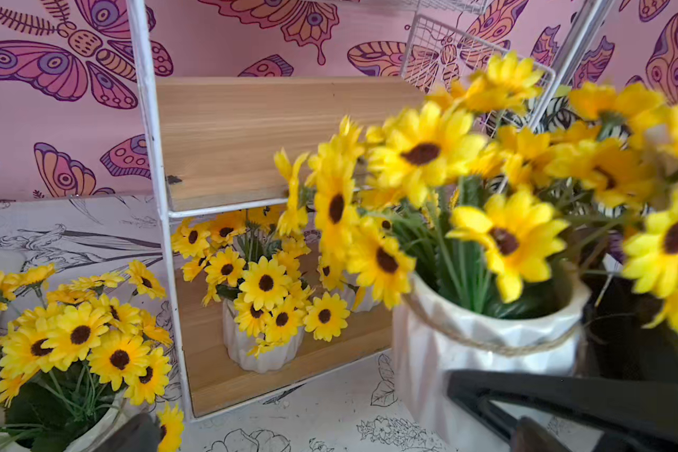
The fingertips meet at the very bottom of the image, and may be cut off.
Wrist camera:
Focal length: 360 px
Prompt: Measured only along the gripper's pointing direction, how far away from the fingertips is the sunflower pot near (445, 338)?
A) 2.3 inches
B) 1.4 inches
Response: A) 2.3 inches

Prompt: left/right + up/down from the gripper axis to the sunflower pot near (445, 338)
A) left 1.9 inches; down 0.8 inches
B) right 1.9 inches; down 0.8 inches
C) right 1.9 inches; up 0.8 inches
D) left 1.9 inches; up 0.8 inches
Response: B) right 1.9 inches; down 0.8 inches

